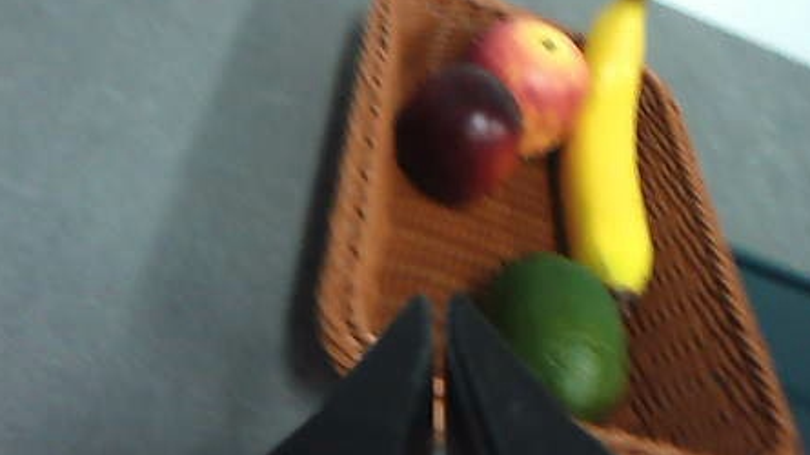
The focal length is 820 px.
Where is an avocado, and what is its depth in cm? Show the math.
Location: (567, 332)
Edge pixels: (511, 263), (623, 392)
Span in pixels = sqrt((623 - 511)**2 + (392 - 263)**2) = 171 px
Physical span ~ 6.5 cm
Distance from the camera = focal length * physical span / span in pixels = 820 * 6.5 / 171 = 31.2 cm
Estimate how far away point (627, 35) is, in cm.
45.9
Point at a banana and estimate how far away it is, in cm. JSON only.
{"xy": [607, 139], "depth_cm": 43.9}
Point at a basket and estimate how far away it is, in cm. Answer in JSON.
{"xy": [363, 210], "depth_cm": 30.7}
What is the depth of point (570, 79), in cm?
43.0
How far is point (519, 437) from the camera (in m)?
0.08
